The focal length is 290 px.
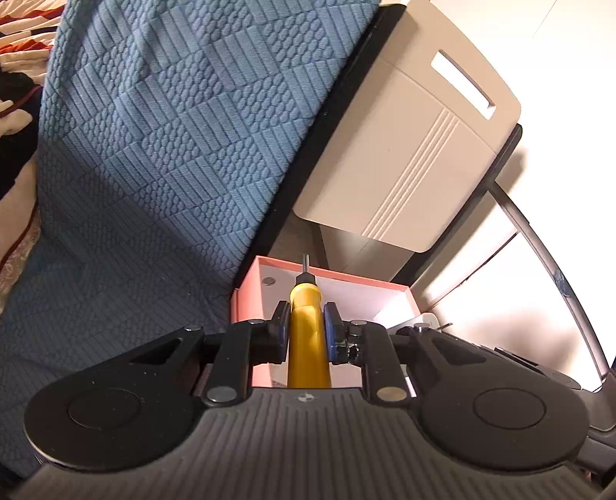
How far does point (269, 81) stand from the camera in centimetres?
28.6

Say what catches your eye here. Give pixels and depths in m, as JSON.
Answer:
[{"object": "pink box", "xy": [245, 296], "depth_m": 0.412}, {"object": "blue quilted cover", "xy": [154, 172], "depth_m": 0.332}, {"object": "beige plastic cabinet", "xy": [405, 146], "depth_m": 0.367}, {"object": "yellow-handled screwdriver", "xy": [308, 331], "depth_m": 0.121}]

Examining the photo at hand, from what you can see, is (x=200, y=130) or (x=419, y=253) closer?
(x=200, y=130)

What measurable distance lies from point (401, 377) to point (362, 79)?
0.322 metres

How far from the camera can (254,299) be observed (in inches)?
14.67

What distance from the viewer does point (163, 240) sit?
15.87 inches

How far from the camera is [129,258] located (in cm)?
39.7

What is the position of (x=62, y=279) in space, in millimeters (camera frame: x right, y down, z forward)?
(-375, 53, 319)

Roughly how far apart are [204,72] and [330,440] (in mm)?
342

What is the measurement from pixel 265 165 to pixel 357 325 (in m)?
0.286

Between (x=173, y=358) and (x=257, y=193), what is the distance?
0.317 metres

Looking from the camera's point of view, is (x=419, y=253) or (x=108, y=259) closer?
(x=108, y=259)

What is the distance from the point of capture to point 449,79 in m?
0.312

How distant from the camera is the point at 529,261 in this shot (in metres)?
0.446

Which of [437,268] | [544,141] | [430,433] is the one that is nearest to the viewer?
[430,433]

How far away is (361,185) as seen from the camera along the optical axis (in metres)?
0.394

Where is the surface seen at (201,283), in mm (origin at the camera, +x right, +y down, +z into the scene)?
(-177, 65, 457)

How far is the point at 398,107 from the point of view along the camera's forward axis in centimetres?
32.7
